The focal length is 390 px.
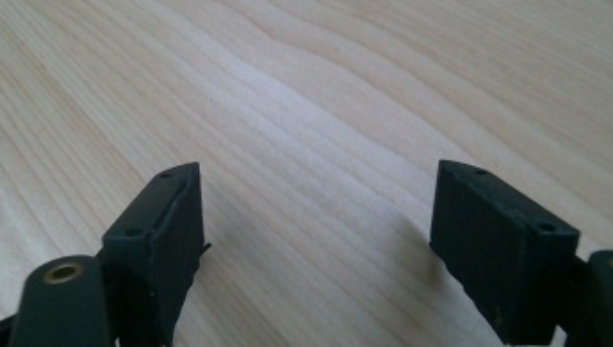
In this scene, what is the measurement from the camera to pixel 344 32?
148mm

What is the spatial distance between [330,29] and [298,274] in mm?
94

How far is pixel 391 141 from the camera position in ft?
0.418

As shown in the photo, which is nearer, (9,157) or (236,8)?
(9,157)

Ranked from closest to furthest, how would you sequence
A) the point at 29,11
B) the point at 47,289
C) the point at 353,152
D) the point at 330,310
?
1. the point at 47,289
2. the point at 330,310
3. the point at 353,152
4. the point at 29,11

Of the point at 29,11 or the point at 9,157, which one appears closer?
the point at 9,157

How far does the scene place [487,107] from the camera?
5.31 inches

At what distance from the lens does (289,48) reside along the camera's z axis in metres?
0.143

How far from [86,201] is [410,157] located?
0.101m

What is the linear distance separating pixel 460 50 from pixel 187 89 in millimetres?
101

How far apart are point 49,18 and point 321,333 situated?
0.509ft

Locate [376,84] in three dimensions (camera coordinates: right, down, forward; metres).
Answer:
(0.025, -0.032, 0.137)

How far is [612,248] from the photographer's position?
0.115 m

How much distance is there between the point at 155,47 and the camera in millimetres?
141

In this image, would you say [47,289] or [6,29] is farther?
[6,29]

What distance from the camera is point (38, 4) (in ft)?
0.490

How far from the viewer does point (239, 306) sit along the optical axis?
103 mm

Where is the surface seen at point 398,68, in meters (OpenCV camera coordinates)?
(0.033, -0.038, 0.141)

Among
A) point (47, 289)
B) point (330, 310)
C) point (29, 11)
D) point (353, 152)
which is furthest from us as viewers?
point (29, 11)

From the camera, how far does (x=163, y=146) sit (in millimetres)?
123

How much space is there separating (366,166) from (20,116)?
118 millimetres

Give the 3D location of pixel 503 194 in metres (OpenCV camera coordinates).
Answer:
(0.037, 0.004, 0.076)

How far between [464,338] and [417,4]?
0.124 meters
